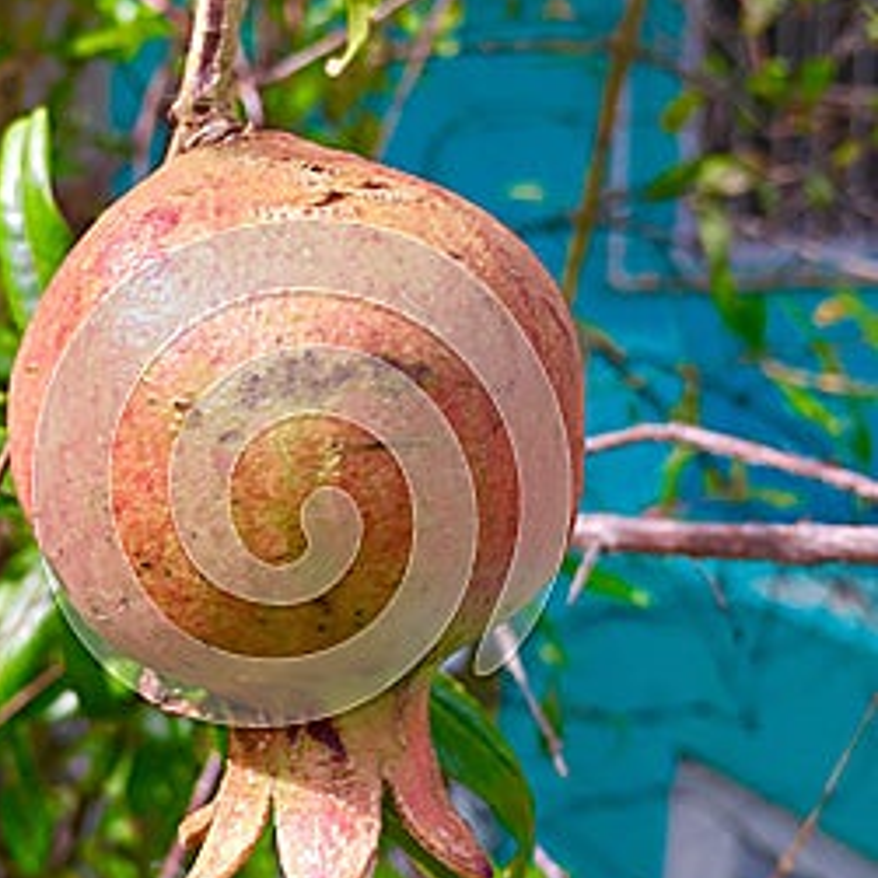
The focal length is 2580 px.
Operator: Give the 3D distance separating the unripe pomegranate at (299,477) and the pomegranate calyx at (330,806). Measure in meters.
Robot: 0.047 meters
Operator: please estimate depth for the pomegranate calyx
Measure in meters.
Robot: 0.346 meters
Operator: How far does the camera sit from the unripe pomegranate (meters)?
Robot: 0.330 meters
